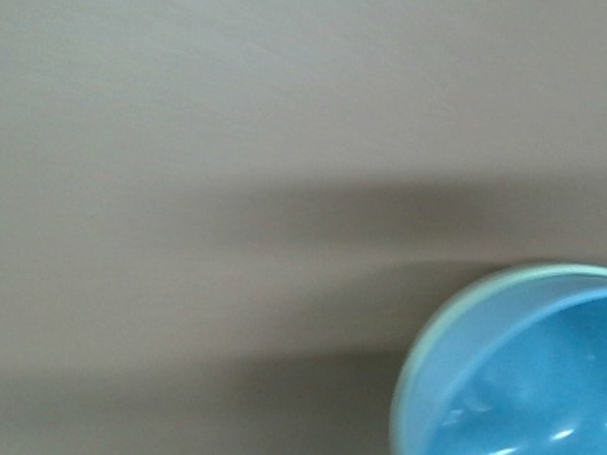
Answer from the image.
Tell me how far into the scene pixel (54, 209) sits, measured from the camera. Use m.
around 0.277 m
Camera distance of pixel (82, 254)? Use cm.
around 28.0 cm
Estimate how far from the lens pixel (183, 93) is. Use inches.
around 10.5 in
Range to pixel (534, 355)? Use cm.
around 27.1 cm
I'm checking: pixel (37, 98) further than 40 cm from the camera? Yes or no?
no
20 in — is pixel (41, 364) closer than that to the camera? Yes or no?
yes
